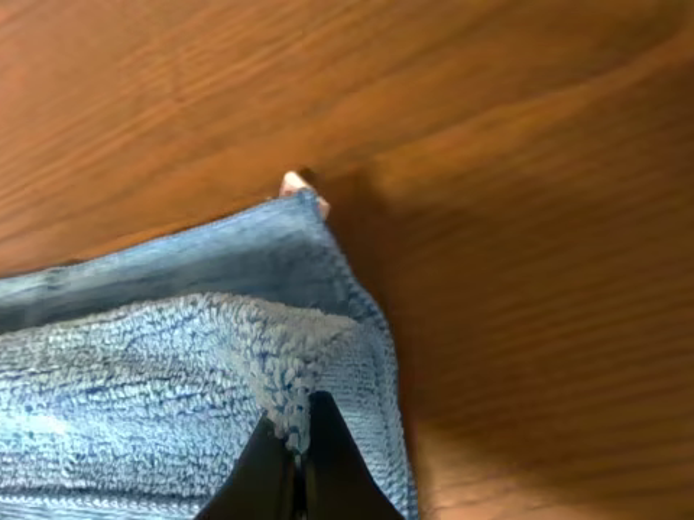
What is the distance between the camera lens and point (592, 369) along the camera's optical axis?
0.131 metres

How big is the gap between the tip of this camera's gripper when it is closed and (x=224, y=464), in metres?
0.068

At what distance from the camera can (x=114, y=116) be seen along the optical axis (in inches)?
8.38

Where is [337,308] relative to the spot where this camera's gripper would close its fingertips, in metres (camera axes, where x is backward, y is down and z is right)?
(-0.060, -0.019, 0.007)

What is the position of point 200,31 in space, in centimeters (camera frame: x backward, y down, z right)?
(-20.8, -10.5, -6.7)

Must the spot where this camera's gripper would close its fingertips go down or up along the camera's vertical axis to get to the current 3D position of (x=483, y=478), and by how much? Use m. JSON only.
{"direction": "down", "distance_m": 0.026}

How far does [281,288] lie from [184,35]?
0.135 metres

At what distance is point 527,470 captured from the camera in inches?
5.12

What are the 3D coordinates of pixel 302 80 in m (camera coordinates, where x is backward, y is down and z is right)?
(-0.183, -0.071, -0.018)

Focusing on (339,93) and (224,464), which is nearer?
(224,464)

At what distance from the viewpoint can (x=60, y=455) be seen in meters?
0.165

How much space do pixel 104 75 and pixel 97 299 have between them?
0.378 ft

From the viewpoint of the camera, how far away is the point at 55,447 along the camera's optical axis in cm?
16.5

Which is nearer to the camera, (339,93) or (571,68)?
(571,68)

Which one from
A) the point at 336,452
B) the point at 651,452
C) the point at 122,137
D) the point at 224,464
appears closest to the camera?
the point at 336,452

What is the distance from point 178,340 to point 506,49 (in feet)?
0.473

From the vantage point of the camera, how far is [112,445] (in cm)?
15.8

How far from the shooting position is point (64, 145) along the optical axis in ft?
0.721

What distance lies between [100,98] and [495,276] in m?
0.201

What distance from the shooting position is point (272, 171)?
0.582ft

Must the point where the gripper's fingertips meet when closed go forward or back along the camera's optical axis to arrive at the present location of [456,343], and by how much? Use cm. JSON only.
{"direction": "forward", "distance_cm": 4.9}

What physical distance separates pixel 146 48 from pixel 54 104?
62mm

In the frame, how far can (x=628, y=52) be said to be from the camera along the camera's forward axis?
5.80 inches

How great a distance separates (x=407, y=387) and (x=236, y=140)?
0.377 feet

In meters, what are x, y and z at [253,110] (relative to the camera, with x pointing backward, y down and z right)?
(-0.187, -0.061, -0.038)

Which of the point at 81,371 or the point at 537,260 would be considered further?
the point at 81,371

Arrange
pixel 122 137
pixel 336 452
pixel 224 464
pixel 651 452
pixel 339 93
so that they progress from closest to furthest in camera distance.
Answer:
pixel 336 452 → pixel 651 452 → pixel 224 464 → pixel 339 93 → pixel 122 137
